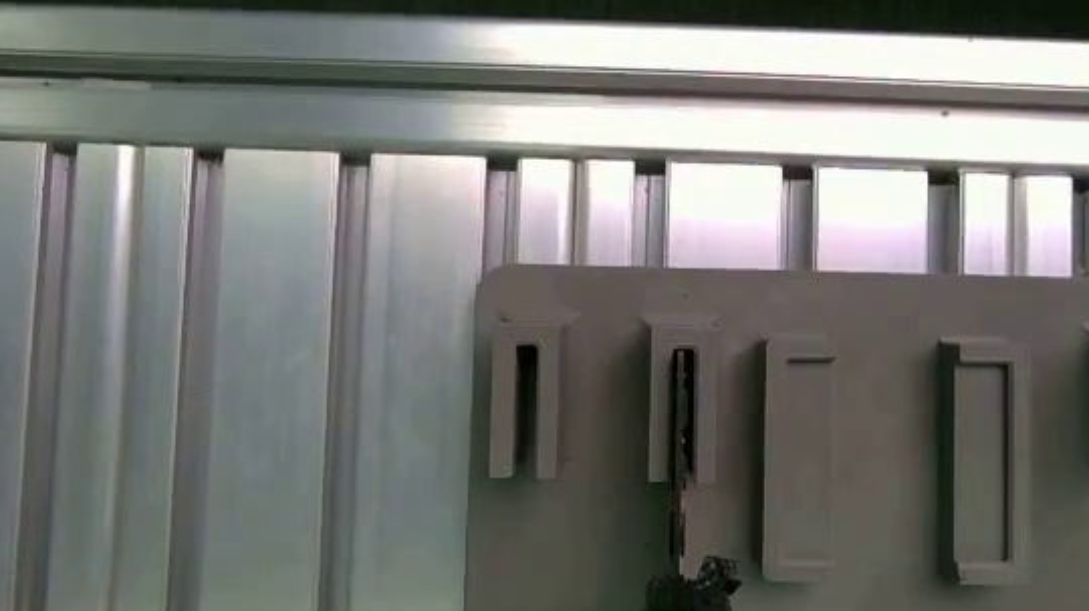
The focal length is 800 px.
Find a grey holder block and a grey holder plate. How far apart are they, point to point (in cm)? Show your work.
Grey holder block: at (801, 368), depth ≈ 19.6 cm
Grey holder plate: at (966, 482), depth ≈ 19.5 cm
Offset in the image plane ≈ 4.9 cm
Depth offset = 19.6 - 19.5 = 0.1 cm
Distance = √(offset in the image plane² + depth offset²) = √(4.9² + 0.1²) = 4.9 cm
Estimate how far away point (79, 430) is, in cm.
20.8
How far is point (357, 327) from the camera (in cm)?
21.1
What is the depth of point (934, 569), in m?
0.203
